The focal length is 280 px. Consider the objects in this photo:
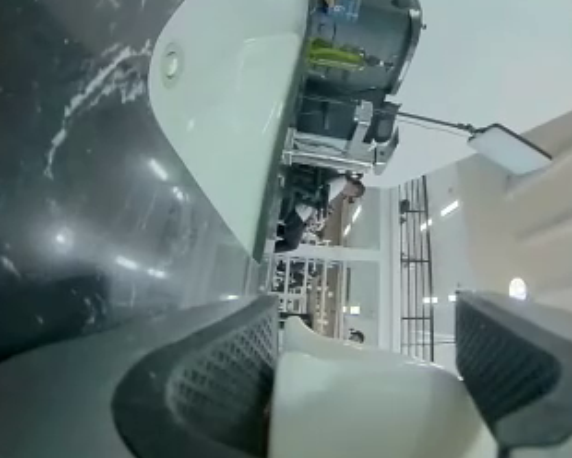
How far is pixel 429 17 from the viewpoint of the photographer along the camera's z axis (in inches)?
40.12

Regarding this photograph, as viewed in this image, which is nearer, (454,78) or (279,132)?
(279,132)

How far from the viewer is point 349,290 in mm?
6052

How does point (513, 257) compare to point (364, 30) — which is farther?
point (513, 257)

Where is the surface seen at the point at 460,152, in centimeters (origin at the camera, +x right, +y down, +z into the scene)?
(232.7, -96.7, 314.8)

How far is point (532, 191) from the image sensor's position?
4.928 m

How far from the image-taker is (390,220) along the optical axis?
592.0 centimetres

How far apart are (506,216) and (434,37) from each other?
670.8 centimetres

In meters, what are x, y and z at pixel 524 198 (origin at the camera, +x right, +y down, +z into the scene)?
(5.743, -0.452, 5.187)

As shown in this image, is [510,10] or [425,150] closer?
[510,10]

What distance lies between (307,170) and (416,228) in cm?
500.0

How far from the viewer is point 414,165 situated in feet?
12.008

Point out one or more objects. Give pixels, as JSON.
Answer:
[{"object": "dish", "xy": [371, 447]}]

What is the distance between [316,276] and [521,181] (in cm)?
556.3

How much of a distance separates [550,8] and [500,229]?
260.82 inches

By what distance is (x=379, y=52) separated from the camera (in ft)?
4.034

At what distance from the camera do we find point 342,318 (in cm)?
590.6

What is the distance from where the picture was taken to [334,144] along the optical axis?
468 millimetres
